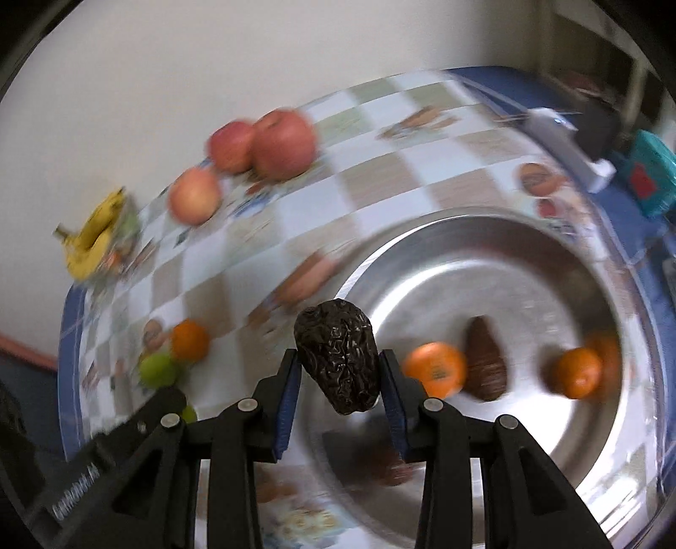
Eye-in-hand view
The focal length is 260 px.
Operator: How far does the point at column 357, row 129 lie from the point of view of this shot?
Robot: about 27.0 cm
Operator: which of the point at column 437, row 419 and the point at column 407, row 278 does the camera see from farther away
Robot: the point at column 407, row 278
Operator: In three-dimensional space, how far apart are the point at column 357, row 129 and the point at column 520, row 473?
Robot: about 33.4 cm
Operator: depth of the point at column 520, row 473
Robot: about 4.2 cm
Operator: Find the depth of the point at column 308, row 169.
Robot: about 26.1 cm
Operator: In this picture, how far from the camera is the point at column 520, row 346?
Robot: about 14.7 cm
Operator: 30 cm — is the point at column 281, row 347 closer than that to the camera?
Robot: yes
